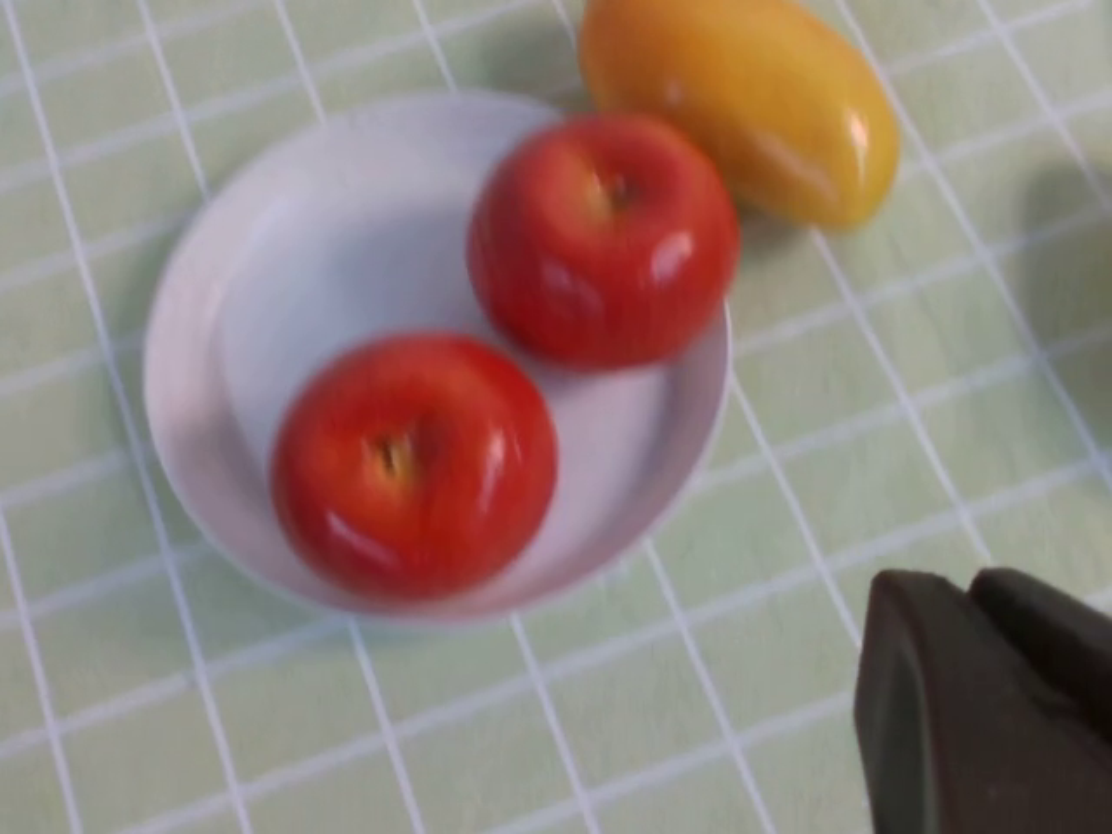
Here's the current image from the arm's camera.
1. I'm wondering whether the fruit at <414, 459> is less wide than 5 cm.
no
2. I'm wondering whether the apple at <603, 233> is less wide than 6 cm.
no
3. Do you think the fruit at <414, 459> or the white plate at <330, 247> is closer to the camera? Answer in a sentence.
Of the fruit at <414, 459> and the white plate at <330, 247>, the camera is closer to the fruit.
